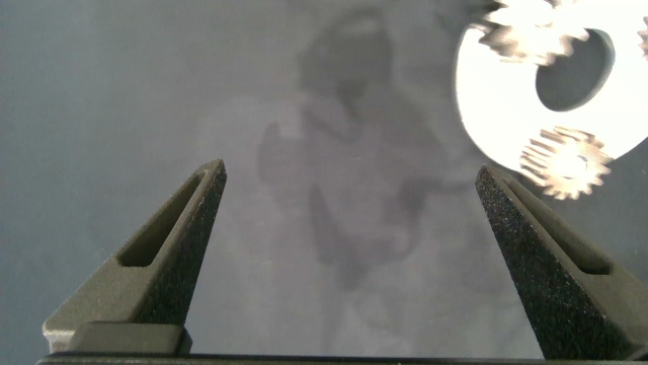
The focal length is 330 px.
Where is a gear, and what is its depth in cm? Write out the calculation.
Pixel: (563, 158)
Edge pixels: (538, 139), (593, 184)
Apparent span = sqrt((593 - 538)^2 + (184 - 139)^2) = 71 px
Physical span ≈ 4.4 cm
Distance from the camera = focal length * physical span / apparent span = 330 * 4.4 / 71 = 20.5 cm
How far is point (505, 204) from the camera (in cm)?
10.6
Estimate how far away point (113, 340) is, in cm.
6.0
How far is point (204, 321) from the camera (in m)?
0.29
